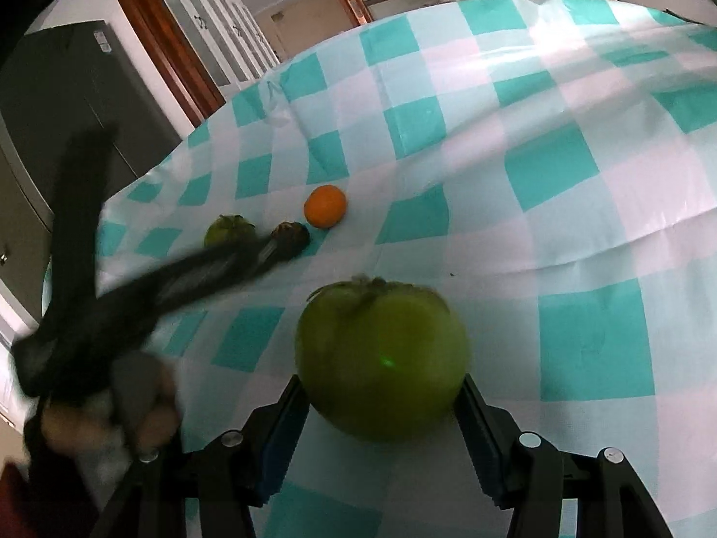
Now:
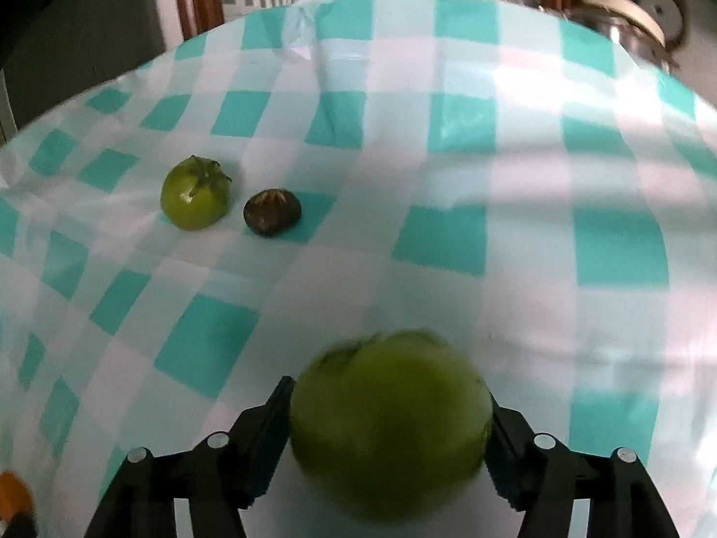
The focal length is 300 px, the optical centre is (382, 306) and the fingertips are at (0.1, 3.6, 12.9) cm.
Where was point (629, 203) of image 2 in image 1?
[559, 122]
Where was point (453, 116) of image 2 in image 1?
[406, 123]
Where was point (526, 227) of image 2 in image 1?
[477, 182]
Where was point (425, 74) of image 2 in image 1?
[374, 99]
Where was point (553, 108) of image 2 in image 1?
[484, 79]
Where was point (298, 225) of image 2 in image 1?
[309, 244]
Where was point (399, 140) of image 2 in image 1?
[374, 158]
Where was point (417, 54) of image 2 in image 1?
[362, 85]
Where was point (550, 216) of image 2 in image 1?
[494, 165]
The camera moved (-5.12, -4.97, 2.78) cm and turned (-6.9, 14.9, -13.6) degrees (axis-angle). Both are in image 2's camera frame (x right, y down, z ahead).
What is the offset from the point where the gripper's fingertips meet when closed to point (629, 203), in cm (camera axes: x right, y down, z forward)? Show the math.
Same point in image 1: (559, 122)
Lens distortion: too large to triangulate
Estimated depth ~ 13.6 cm
Right of the camera ~ 15.9 cm
Down from the camera ~ -6.6 cm
Offset = (right, down, depth) - fingertips = (15.9, -6.6, 13.6) - (0.1, 3.6, 12.9) = (15.8, -10.2, 0.7) cm
Between the fingers? no
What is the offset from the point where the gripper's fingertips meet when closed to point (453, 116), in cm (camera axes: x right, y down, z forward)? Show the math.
Same point in image 1: (406, 123)
Lens distortion: large, but it has little effect on this depth
With the camera's turn undone = (406, 123) rotated by (6.9, -14.9, 13.6) degrees = (377, 73)
Parallax in x = 377 - 453 = -76 px
Pixels from centre = 377 - 382 = -5 px
Depth = (focal length * move right - pixels from centre * move ahead) / parallax = (300 * (-5.12) - (-5) * 2.78) / (-76) = (-1536 - (-13.9)) / (-76) = -1522.1 / (-76) = 20.0 cm
Right of the camera ~ 5.6 cm
Down from the camera ~ -15.1 cm
Offset = (right, down, depth) - fingertips = (5.6, -15.1, 20.0) - (0.1, 3.6, 12.9) = (5.5, -18.7, 7.1) cm
Between the fingers? no
